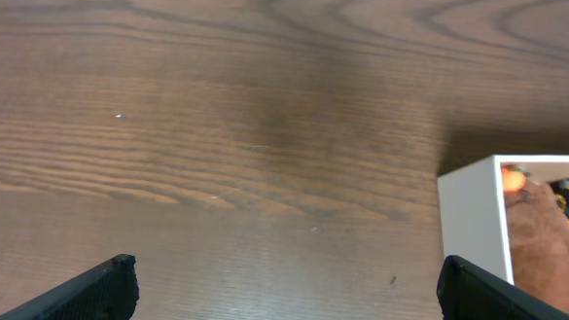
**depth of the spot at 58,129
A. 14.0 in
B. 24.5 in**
A. 14.0 in

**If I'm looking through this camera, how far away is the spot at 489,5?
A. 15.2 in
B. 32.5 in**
A. 15.2 in

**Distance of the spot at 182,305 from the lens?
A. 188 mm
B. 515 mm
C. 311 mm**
C. 311 mm

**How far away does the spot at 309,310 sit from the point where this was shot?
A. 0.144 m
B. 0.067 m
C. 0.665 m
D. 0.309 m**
D. 0.309 m

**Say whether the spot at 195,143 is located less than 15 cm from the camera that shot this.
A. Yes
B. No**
B. No

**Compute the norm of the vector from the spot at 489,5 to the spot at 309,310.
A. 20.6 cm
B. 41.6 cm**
B. 41.6 cm

